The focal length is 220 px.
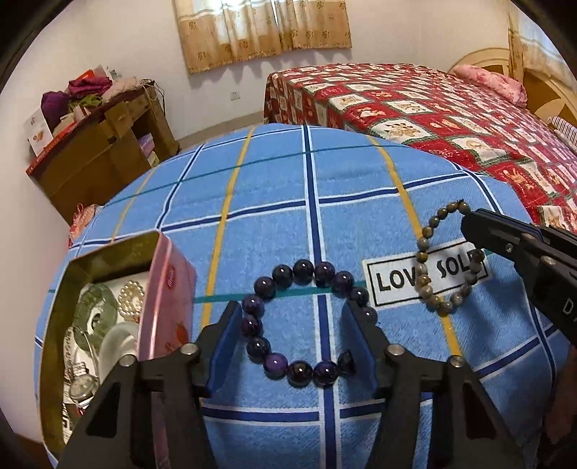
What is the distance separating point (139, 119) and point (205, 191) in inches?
65.24

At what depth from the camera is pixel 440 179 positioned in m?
0.159

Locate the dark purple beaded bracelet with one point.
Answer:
(303, 321)

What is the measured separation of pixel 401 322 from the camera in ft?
0.385

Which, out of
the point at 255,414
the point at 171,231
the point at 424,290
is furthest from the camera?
the point at 171,231

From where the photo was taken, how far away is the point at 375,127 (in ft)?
1.048

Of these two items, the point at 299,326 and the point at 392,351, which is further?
the point at 299,326

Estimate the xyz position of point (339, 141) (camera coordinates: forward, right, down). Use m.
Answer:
(0.231, 0.056, -0.124)

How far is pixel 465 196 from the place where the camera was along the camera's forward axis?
13.9cm

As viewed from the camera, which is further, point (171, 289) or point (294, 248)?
point (294, 248)

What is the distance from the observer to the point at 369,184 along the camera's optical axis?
18.1 cm

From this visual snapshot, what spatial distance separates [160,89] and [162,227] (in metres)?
2.031

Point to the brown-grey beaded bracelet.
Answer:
(438, 258)

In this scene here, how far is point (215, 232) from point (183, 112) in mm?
2078

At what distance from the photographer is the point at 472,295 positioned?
109 millimetres

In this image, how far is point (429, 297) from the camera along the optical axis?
0.118m

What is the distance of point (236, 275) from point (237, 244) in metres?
0.027

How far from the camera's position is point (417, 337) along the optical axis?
4.29 inches

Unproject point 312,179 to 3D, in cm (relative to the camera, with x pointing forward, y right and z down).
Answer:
(19.8, 2.0, -6.4)
